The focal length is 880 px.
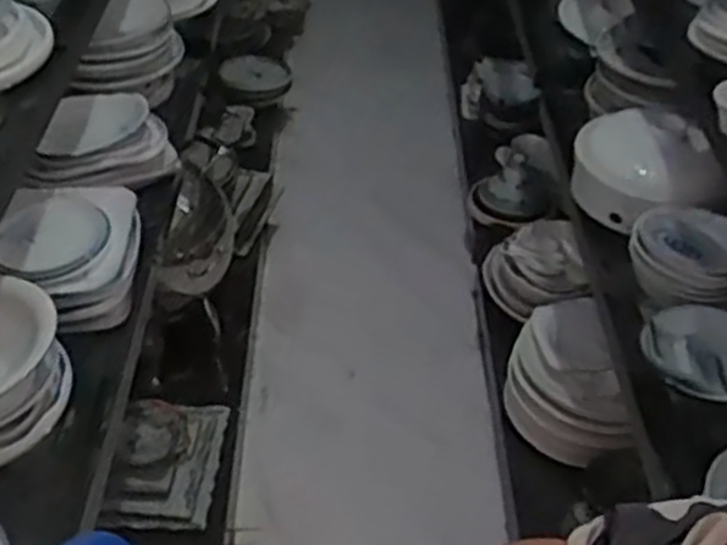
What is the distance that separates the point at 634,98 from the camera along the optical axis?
1.568m

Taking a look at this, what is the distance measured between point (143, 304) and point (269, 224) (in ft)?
2.132

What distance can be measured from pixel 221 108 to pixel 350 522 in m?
1.338

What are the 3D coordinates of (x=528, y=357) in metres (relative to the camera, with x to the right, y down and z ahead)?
(0.338, 0.174, 1.800)

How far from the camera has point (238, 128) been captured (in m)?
2.757

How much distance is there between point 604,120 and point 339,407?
1.062 metres

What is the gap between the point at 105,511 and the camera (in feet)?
5.588

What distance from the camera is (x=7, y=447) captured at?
1.202m

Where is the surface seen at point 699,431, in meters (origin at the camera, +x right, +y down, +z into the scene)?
(0.562, 0.267, 1.467)

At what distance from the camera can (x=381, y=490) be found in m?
2.377

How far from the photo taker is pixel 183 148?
202.2 cm

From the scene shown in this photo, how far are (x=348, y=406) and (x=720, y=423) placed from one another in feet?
3.314

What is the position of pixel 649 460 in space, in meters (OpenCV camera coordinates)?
(0.482, 0.316, 1.481)

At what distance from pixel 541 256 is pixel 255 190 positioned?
0.903 meters

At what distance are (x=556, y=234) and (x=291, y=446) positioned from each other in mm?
882

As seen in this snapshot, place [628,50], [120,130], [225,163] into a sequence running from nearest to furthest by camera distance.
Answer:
[628,50]
[120,130]
[225,163]

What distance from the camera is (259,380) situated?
221.7 cm

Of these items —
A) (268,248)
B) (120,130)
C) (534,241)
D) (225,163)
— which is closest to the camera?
(120,130)

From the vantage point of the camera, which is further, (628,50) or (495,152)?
(495,152)

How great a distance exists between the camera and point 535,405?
1762 millimetres

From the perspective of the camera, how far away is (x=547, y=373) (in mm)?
1767

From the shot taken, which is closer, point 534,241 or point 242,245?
point 534,241
